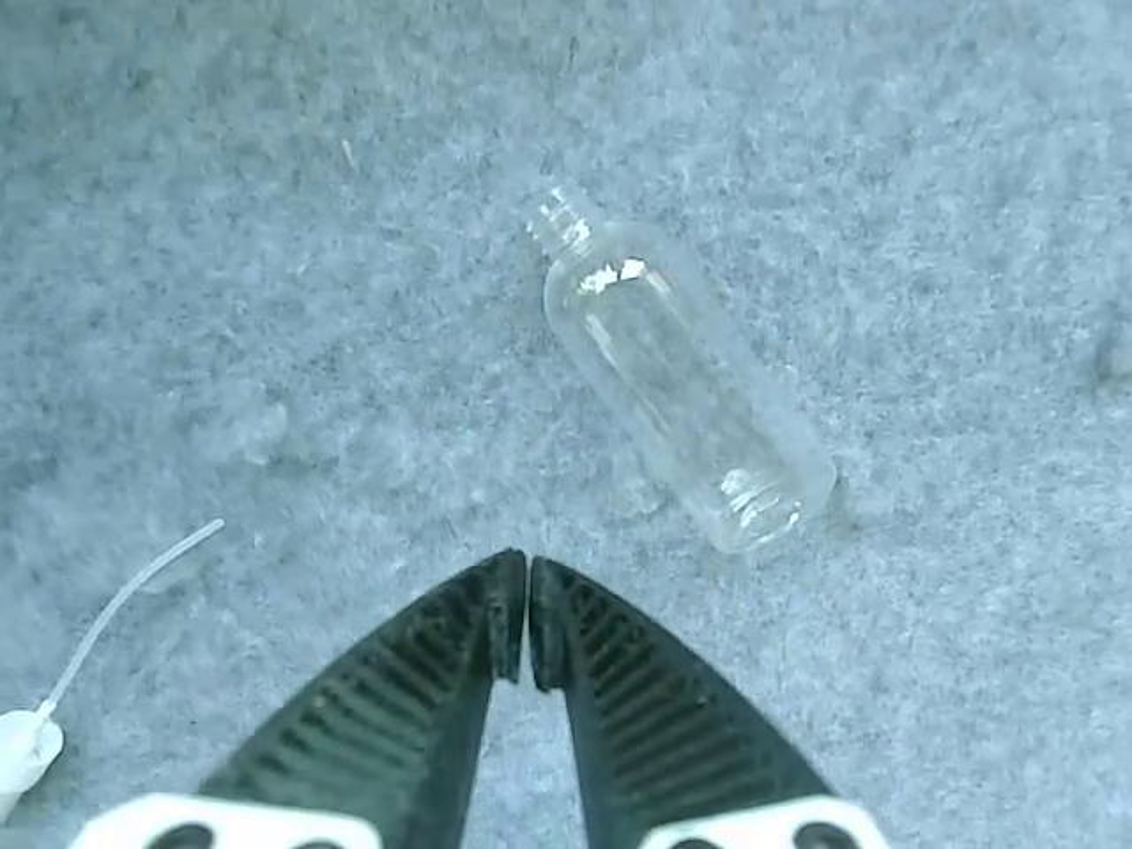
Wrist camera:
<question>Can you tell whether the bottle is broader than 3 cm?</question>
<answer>yes</answer>
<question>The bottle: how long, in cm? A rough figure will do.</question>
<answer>around 13 cm</answer>
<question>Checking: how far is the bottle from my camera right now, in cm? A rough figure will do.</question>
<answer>24 cm from the camera.</answer>
